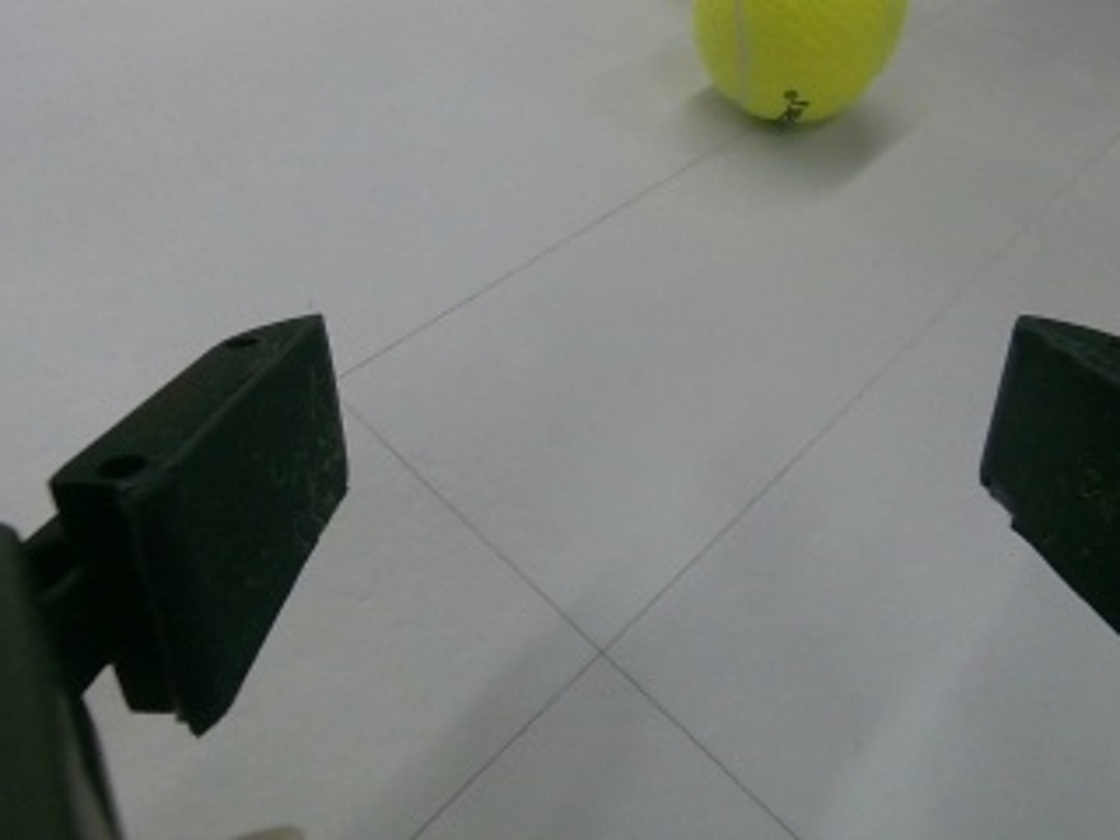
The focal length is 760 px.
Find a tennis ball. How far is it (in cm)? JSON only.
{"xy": [792, 54], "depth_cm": 22.1}
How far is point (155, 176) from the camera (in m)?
0.228
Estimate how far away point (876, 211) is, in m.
0.227
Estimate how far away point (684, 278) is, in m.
0.203
